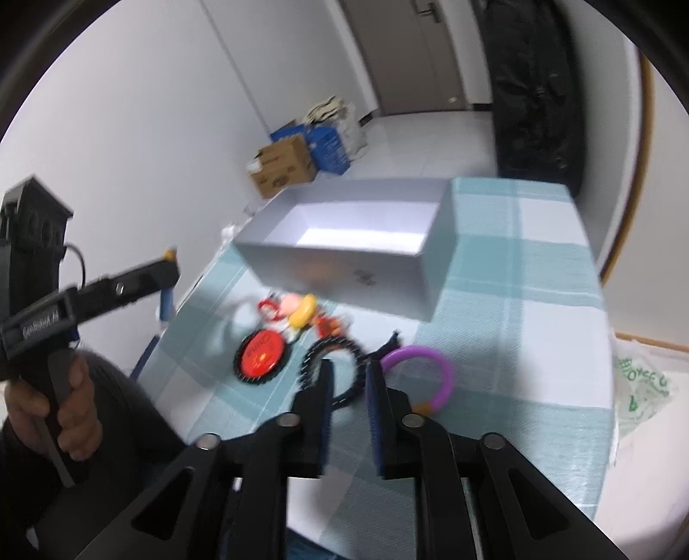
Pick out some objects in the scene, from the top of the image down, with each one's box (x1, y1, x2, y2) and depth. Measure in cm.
blue box: [270, 124, 307, 142]; 116.4 cm
blue box: [306, 125, 350, 175]; 123.6 cm
cardboard box: [250, 136, 317, 199]; 104.1 cm
gray box: [234, 178, 456, 320]; 24.7 cm
yellow toy: [288, 294, 317, 330]; 20.3 cm
red round object: [240, 330, 286, 379]; 19.5 cm
black braided ring: [299, 336, 366, 410]; 18.8 cm

